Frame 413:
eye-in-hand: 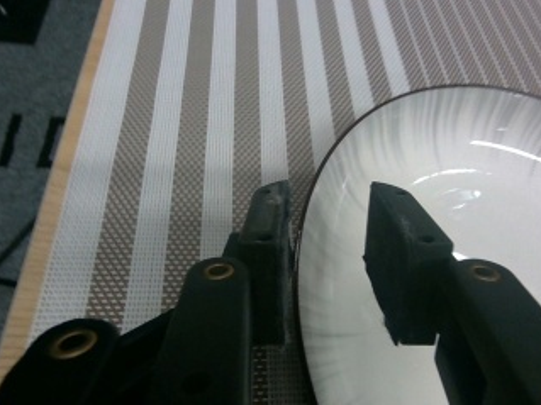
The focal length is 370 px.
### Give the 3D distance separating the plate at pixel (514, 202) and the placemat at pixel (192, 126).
The actual distance between the plate at pixel (514, 202) and the placemat at pixel (192, 126) is close to 14.9 cm.

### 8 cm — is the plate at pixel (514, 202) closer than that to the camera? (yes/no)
No.

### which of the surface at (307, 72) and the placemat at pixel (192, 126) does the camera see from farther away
Of the surface at (307, 72) and the placemat at pixel (192, 126), the more remote from the camera is the surface at (307, 72).

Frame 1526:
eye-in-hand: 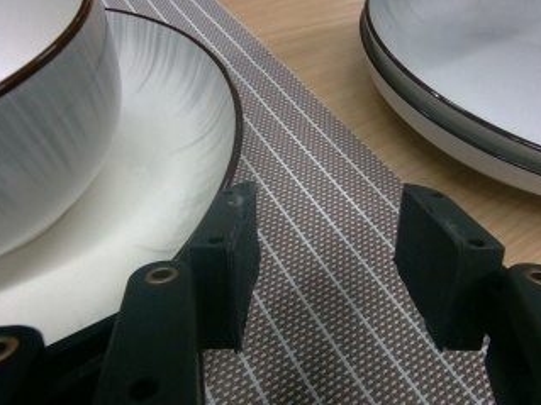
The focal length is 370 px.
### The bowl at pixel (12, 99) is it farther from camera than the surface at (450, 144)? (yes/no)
No.

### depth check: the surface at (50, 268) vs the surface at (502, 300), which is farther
Comparing how far the surface at (50, 268) and the surface at (502, 300) are from the camera, the farther is the surface at (50, 268).

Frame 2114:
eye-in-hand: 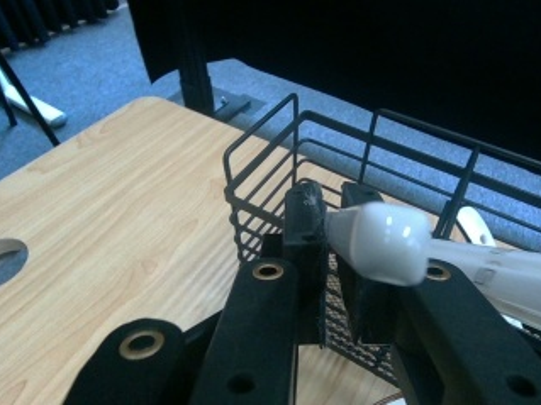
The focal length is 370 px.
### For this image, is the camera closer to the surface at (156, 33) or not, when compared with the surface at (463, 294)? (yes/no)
No.

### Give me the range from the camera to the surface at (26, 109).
The picture puts the surface at (26, 109) at a depth of 145.9 cm.

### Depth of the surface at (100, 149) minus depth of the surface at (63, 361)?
Measured from the camera, the surface at (100, 149) sits behind the surface at (63, 361) by 14.7 cm.

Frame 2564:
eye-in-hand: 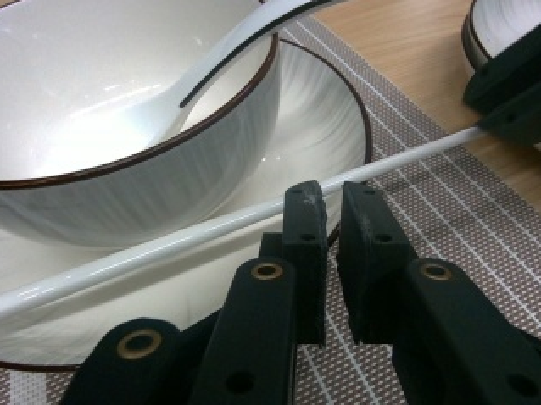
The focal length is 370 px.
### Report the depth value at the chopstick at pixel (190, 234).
Looking through the camera, the chopstick at pixel (190, 234) is about 9.7 cm away.

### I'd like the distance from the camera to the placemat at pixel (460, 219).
The placemat at pixel (460, 219) appears at a camera distance of 15.0 cm.

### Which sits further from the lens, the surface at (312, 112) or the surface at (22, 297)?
Seen from the camera, of the surface at (22, 297) and the surface at (312, 112) the further one is the surface at (312, 112).

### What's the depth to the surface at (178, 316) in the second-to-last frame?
The distance between the camera and the surface at (178, 316) in the second-to-last frame comes out to 27.4 cm.

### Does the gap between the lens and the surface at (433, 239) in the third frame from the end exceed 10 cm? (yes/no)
No.

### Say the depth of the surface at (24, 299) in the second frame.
From where the picture was taken, the surface at (24, 299) in the second frame is about 11.6 cm away.

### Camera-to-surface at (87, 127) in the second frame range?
The range from the camera to the surface at (87, 127) in the second frame is 9.5 cm.

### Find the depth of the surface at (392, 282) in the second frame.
The distance between the lens and the surface at (392, 282) in the second frame is 12.3 cm.

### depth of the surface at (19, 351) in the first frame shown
The surface at (19, 351) in the first frame shown sits 11.2 cm from the camera.

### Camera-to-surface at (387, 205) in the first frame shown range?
The surface at (387, 205) in the first frame shown lies at roughly 8.9 cm from the camera.

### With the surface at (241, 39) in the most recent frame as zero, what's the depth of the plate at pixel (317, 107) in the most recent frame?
Along the optical axis, the plate at pixel (317, 107) in the most recent frame is offset behind the surface at (241, 39) in the most recent frame by 6.4 cm.

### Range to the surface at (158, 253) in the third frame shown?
Measured from the camera, the surface at (158, 253) in the third frame shown is 31.2 cm away.

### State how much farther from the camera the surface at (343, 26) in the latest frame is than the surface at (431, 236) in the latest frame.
Seen from the camera, the surface at (343, 26) in the latest frame lies further off than the surface at (431, 236) in the latest frame by about 11.4 cm.

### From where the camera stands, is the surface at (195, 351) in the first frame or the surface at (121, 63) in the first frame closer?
Comparing the surface at (195, 351) in the first frame and the surface at (121, 63) in the first frame, the smaller distance from the camera belongs to the surface at (195, 351) in the first frame.

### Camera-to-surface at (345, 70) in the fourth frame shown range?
The surface at (345, 70) in the fourth frame shown lies at roughly 22.4 cm from the camera.

